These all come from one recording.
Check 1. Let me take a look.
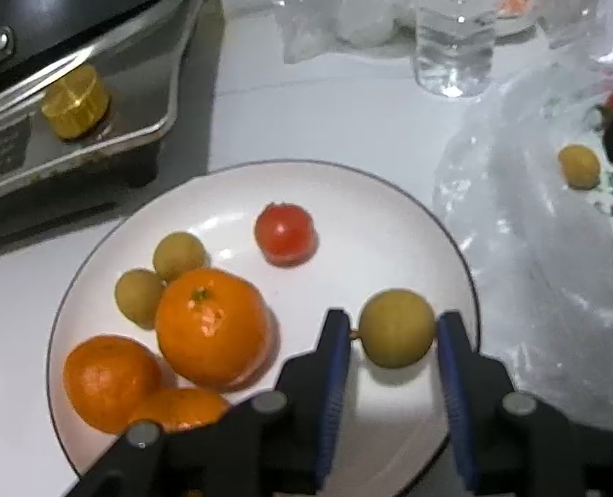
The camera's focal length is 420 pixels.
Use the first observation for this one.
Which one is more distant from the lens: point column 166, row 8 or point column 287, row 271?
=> Point column 166, row 8
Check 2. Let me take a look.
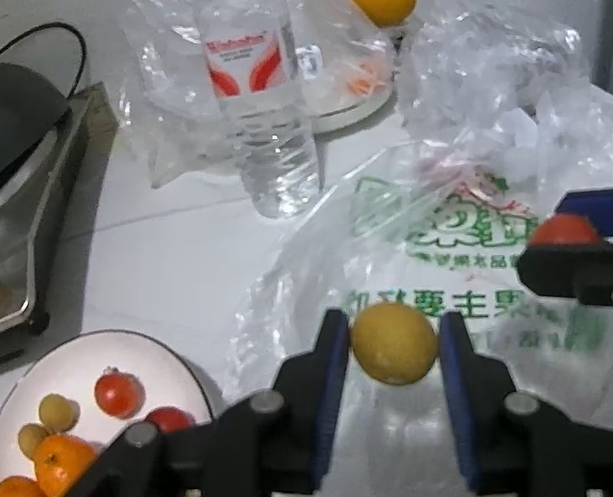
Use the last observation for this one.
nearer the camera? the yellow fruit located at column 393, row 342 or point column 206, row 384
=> The yellow fruit located at column 393, row 342
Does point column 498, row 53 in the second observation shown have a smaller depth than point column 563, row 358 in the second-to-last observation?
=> Nope
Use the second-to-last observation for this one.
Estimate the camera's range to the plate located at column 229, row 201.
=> Approximately 211 millimeters
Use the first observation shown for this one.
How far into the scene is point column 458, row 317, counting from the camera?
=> Approximately 113 millimeters
